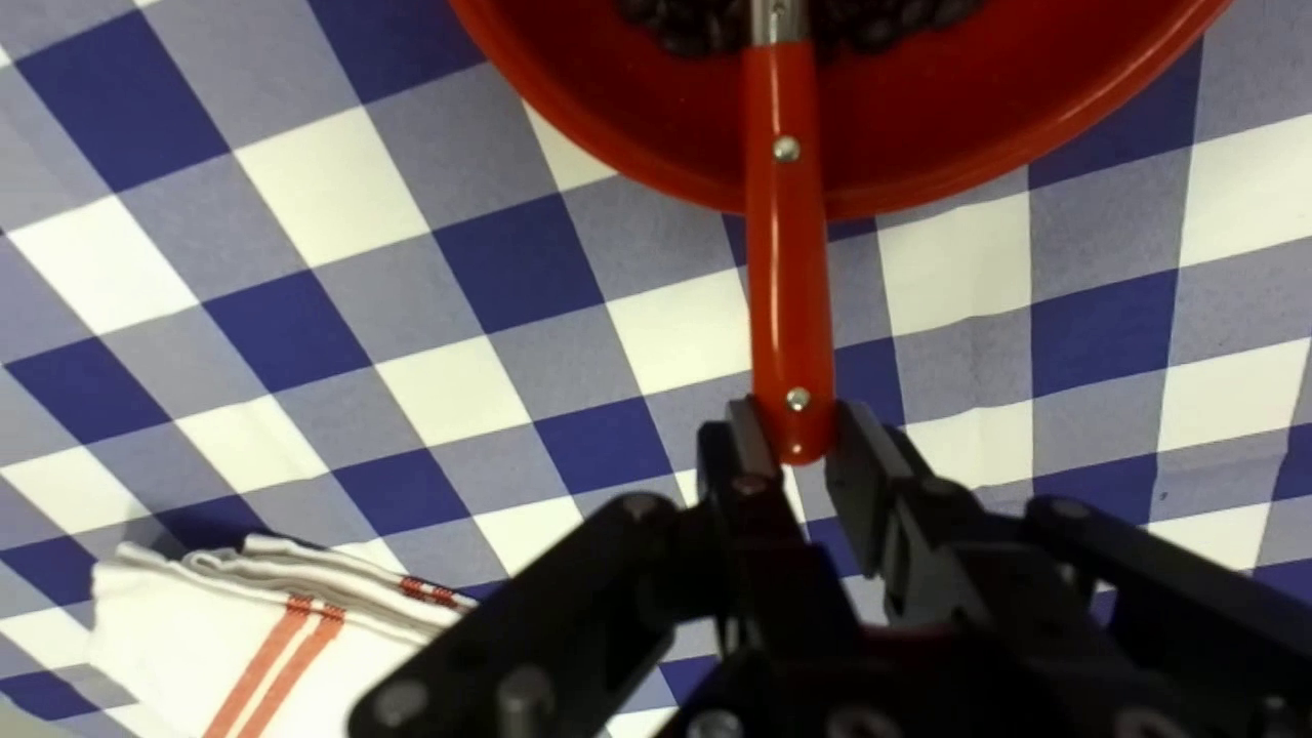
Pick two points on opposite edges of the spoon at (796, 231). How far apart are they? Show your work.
True span ≈ 1.7 cm
Endpoints: (746, 234), (825, 230)
Apparent span = √((825 - 746)² + (234 - 230)²) = 79 px
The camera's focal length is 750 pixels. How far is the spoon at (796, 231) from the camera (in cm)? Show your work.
Distance = focal length × true span / apparent span = 750 × 1.7 / 79 = 16.1 cm
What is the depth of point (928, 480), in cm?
13.1
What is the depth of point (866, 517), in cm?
13.9
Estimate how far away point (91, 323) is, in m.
0.255
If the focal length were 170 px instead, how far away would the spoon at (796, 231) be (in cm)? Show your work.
Distance = focal length × true span / apparent span = 170 × 1.7 / 79 = 3.7 cm
